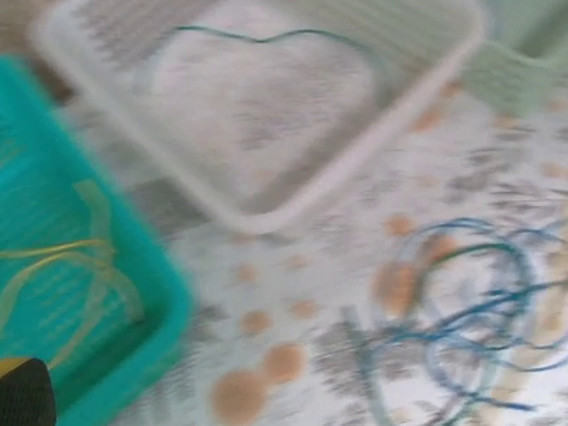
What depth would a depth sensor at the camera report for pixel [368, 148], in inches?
Looks like 14.4 inches.
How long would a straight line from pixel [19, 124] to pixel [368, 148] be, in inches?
roughly 14.1 inches
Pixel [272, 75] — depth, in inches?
21.8 inches.
